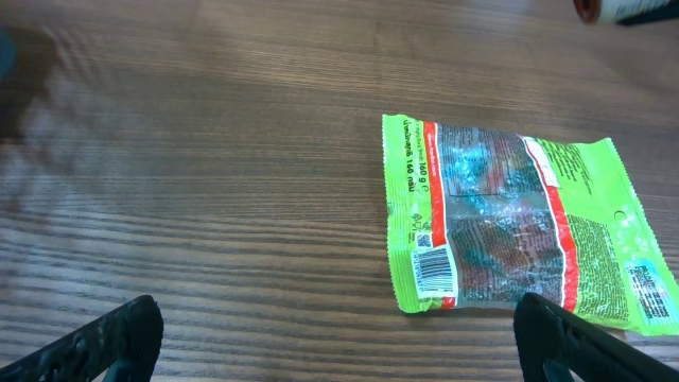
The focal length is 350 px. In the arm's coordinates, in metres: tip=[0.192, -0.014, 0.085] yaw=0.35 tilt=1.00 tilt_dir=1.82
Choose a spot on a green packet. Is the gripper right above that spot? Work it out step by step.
Green packet: at (517, 219)
Spot straight below the gripper: (309, 351)
Offset right in the image ≈ 0.121 m
Offset up in the image ≈ 0.074 m
Image right, in the arm's axes = (cos(yaw), sin(yaw)) = (cos(0.35), sin(0.35)) = (0.939, 0.343)
Image up, in the arm's axes = (-sin(yaw), cos(yaw)) = (-0.343, 0.939)
Move = offset right · image right + offset up · image up = 0.121 · (0.939, 0.343) + 0.074 · (-0.343, 0.939) = (0.088, 0.111) m
Goal = tip + move = (0.192, -0.014) + (0.088, 0.111) = (0.280, 0.097) m
Length of the move = √(0.088² + 0.111²) = 0.142 m
Lined up (within 0.02 m)? 0.142 ≥ 0.02, so no
